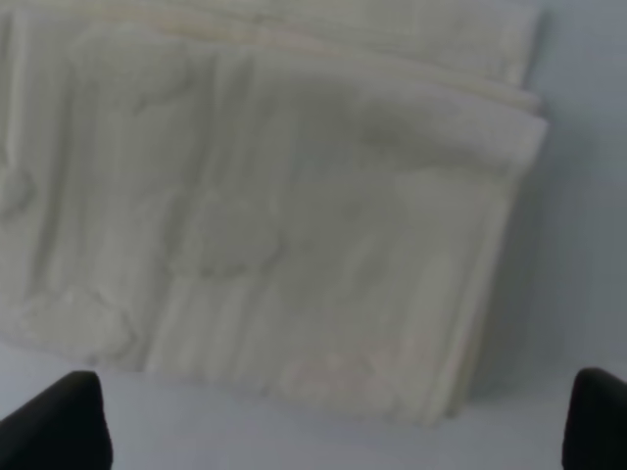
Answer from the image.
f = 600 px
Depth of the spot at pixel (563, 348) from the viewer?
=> 8.5 in
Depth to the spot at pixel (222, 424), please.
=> 8.8 in
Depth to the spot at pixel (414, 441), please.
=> 8.8 in
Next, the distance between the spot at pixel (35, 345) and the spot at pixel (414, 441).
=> 5.6 in
